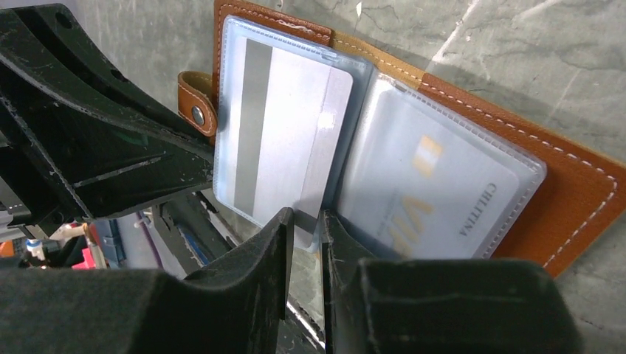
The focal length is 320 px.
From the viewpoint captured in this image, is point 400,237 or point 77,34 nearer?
point 400,237

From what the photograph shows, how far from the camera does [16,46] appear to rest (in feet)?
0.425

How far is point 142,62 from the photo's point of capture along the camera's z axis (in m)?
0.320

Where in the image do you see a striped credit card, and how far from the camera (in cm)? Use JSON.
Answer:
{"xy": [284, 141], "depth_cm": 13.5}

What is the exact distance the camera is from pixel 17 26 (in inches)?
5.24

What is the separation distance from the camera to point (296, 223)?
15.2 centimetres

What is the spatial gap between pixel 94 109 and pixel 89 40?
0.161 feet

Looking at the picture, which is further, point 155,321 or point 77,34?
point 77,34

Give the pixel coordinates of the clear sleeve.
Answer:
[360,77]

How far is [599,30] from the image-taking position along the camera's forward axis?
0.071 meters

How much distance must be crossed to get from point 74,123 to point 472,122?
172 mm

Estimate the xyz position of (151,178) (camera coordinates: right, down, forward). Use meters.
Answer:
(-0.090, 0.001, 0.171)

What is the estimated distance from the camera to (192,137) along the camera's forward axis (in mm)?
166

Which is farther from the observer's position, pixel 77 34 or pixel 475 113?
pixel 77 34

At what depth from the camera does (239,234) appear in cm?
23.8

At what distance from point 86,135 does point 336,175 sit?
125 mm

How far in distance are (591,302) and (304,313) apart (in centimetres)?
14.6

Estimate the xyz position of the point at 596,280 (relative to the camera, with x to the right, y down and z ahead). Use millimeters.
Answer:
(71, 27, 82)

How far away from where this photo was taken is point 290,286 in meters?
0.197
